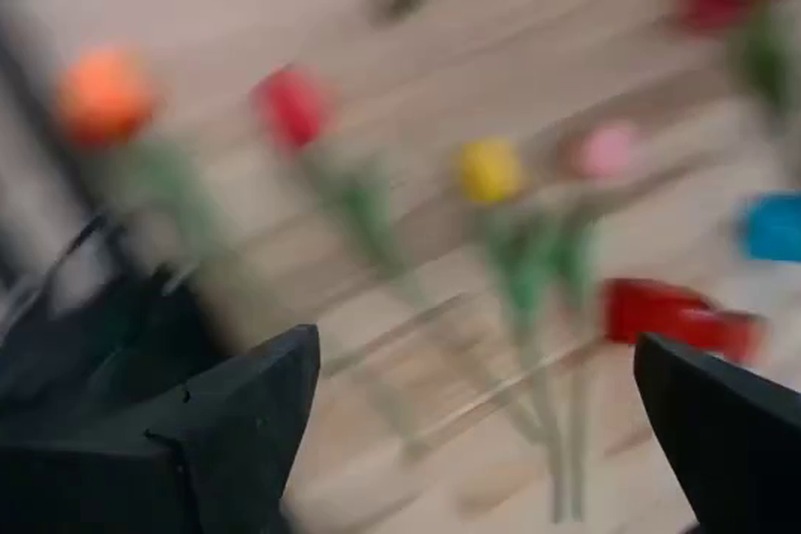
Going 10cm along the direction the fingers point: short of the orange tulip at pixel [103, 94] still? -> yes
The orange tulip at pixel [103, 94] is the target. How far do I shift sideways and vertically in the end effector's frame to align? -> Move 195mm left and 57mm up.
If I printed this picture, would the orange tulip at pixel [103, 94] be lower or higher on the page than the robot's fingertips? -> The orange tulip at pixel [103, 94] is higher in the picture.
